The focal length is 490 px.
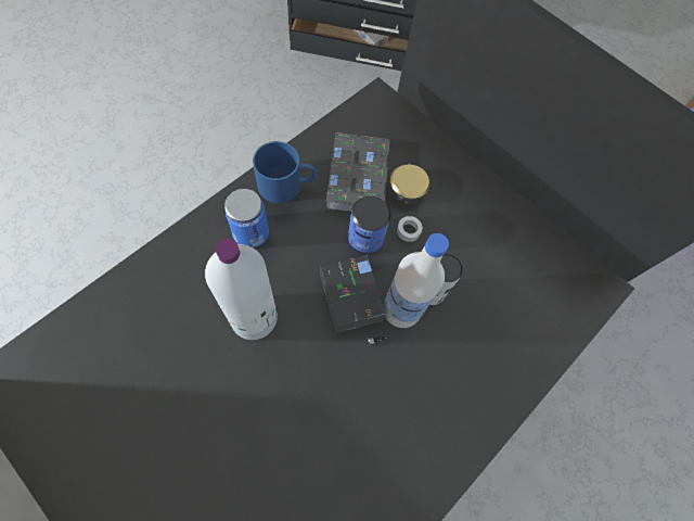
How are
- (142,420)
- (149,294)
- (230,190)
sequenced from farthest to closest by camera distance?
(230,190) > (149,294) > (142,420)

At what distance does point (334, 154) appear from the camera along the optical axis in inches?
41.24

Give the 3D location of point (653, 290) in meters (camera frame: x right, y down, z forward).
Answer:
(1.187, 0.116, 1.883)

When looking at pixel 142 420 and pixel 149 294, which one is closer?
pixel 142 420

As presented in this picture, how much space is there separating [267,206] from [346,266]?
22.9 centimetres

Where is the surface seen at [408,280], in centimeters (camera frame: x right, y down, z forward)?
(9.6, 3.1, 75.8)

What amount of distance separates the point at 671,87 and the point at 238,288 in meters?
2.507

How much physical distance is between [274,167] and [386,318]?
16.09 inches

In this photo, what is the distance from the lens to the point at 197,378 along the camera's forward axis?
876 millimetres

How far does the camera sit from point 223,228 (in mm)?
997

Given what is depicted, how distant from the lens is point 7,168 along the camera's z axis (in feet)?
6.300

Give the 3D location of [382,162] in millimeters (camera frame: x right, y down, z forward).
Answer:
(76, -211, 1047)

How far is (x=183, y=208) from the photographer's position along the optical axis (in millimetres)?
1898

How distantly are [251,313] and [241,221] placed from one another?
195 millimetres

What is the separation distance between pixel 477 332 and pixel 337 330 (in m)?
0.273

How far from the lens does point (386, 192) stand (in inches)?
41.52

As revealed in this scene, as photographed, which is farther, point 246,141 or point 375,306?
point 246,141

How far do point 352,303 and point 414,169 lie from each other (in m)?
0.336

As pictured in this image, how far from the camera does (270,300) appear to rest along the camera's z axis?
31.70 inches

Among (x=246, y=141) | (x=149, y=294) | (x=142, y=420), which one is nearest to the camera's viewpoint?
(x=142, y=420)

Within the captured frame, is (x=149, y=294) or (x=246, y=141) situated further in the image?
(x=246, y=141)

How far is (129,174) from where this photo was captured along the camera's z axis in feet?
6.380

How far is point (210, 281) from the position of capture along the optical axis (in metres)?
0.693
